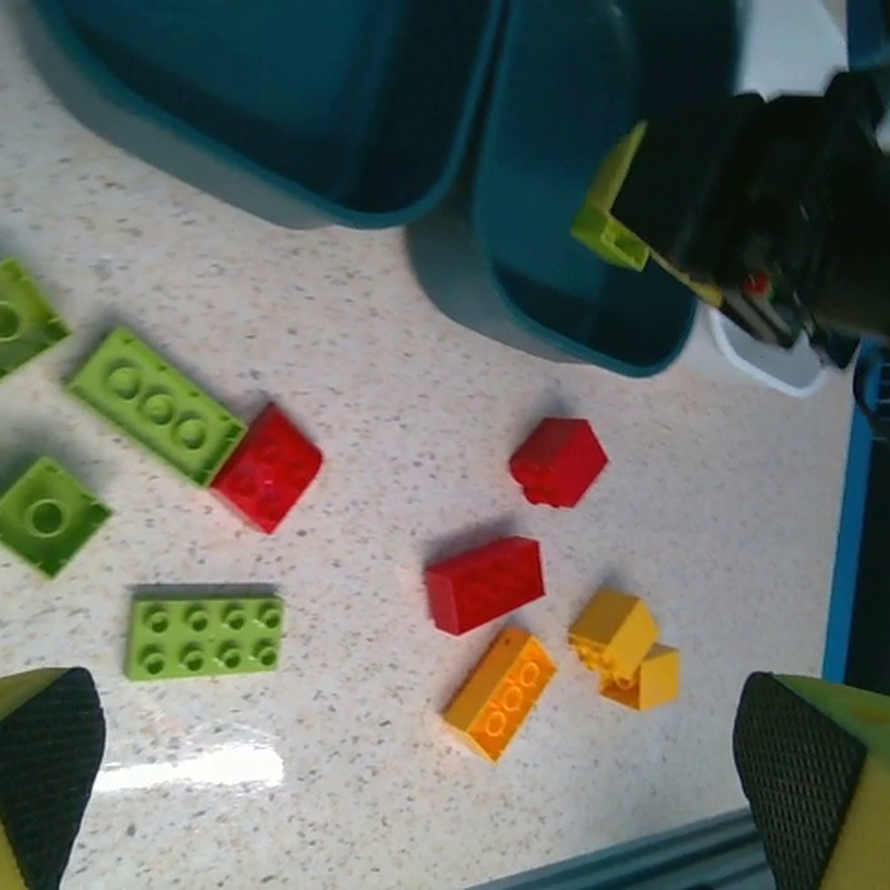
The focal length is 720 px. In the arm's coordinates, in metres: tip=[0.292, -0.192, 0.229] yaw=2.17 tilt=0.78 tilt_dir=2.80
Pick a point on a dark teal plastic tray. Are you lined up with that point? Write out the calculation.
Dark teal plastic tray: pixel (316, 112)
Spot straight below the gripper: (66, 524)
Offset right in the image ≈ 0.107 m
Offset up in the image ≈ 0.171 m
Image right, in the arm's axes = (cos(yaw), sin(yaw)) = (cos(2.17), sin(2.17)) = (-0.564, 0.826)
Image up, in the arm's axes = (-sin(yaw), cos(yaw)) = (-0.826, -0.564)
Move = offset right * image right + offset up * image up = 0.107 * (-0.564, 0.826) + 0.171 * (-0.826, -0.564) = (-0.202, -0.008) m
New position = tip + move = (0.292, -0.192) + (-0.202, -0.008) = (0.090, -0.200) m
Distance to move = sqrt((-0.202)^2 + (-0.008)^2) = 0.202 m
Lined up (within 0.02 m)? 0.202 >= 0.02, so no
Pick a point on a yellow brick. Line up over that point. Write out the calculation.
Yellow brick: pixel (501, 694)
Spot straight below the gripper: (66, 524)
Offset right in the image ≈ 0.209 m
Offset up in the image ≈ -0.109 m
Image right, in the arm's axes = (cos(yaw), sin(yaw)) = (cos(2.17), sin(2.17)) = (-0.564, 0.826)
Image up, in the arm's axes = (-sin(yaw), cos(yaw)) = (-0.826, -0.564)
Move = offset right * image right + offset up * image up = 0.209 * (-0.564, 0.826) + (-0.109) * (-0.826, -0.564) = (-0.028, 0.234) m
New position = tip + move = (0.292, -0.192) + (-0.028, 0.234) = (0.264, 0.042) m
Distance to move = sqrt((-0.028)^2 + 0.234^2) = 0.236 m
Lined up to begin with (within 0.02 m)? 0.236 >= 0.02, so no
